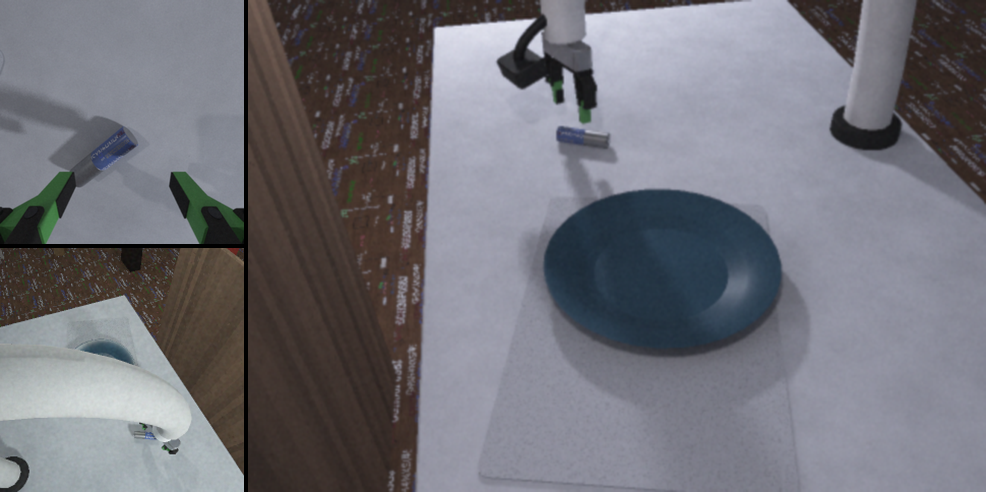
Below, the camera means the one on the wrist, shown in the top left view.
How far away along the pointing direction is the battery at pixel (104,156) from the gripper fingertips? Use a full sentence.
Moving straight along its axis, the tool tip reaches the level of the battery at pixel (104,156) after 2.1 cm.
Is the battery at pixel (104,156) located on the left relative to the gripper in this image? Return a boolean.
True
